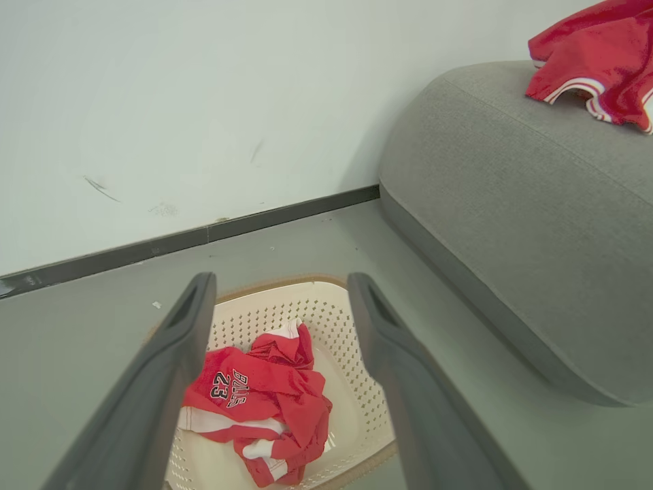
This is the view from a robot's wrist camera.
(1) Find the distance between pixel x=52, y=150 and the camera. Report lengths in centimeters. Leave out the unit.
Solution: 39.6
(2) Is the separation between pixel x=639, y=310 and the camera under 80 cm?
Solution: yes
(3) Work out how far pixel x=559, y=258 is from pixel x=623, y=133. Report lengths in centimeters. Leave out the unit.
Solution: 17.3
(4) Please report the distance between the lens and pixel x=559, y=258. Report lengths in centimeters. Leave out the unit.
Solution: 46.6
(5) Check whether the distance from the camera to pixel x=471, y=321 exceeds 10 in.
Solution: yes
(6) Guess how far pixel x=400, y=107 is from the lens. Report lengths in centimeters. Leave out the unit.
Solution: 68.1
